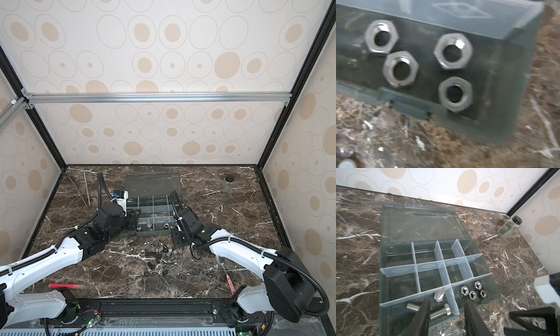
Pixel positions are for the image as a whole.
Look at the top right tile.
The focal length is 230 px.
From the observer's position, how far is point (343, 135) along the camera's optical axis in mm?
167

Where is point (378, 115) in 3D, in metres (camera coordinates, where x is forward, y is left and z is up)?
(0.173, 0.054, -0.023)

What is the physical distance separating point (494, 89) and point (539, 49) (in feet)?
0.143

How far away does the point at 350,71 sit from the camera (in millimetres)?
173

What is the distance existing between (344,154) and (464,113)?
96 mm

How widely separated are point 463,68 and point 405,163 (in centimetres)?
7.8

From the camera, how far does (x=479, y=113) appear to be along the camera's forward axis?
178mm

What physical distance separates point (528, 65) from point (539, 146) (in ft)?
0.226

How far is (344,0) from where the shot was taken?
0.165 m

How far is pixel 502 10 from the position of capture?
137mm

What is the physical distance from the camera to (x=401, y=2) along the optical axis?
0.151 metres

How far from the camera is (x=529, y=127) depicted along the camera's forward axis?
0.183 metres

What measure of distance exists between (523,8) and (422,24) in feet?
0.248

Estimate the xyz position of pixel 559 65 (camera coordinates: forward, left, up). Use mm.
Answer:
(190, -72, 12)

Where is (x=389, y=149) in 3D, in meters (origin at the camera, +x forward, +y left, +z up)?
(0.171, 0.045, -0.047)

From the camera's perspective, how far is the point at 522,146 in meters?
0.181

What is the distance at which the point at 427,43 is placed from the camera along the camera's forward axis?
181 millimetres

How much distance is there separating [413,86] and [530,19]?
8.3cm
